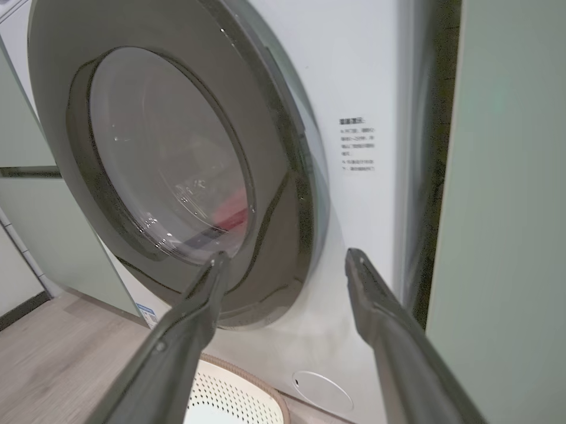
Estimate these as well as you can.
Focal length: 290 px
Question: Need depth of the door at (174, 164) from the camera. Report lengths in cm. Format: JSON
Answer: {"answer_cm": 42.2}

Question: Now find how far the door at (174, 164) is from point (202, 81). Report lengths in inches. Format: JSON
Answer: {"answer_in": 6.8}

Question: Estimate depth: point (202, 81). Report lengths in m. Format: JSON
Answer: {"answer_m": 0.281}

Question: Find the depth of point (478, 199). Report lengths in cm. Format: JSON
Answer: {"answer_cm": 23.3}

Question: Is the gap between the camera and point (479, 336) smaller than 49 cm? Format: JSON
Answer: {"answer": true}

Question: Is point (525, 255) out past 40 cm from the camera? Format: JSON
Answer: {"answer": false}

